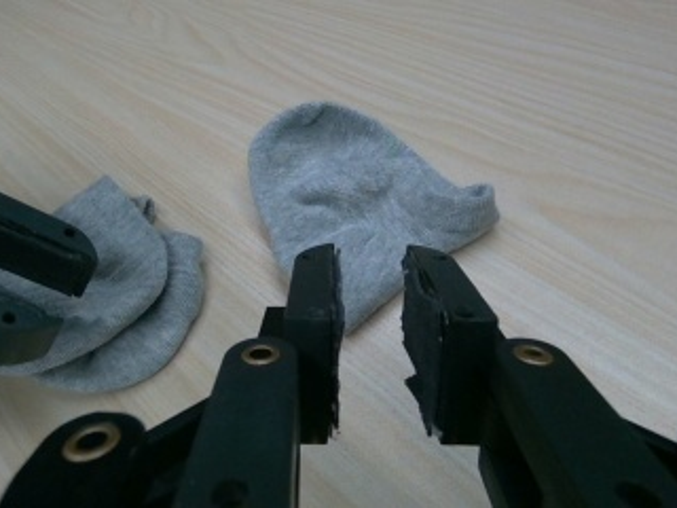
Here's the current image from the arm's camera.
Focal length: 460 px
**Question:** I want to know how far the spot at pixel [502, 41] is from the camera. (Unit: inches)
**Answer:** around 10.7 inches

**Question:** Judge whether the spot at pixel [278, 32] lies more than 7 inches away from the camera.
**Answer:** yes

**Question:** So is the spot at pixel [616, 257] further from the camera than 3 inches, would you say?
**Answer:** yes

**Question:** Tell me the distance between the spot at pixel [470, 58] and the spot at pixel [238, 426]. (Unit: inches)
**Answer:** around 10.3 inches

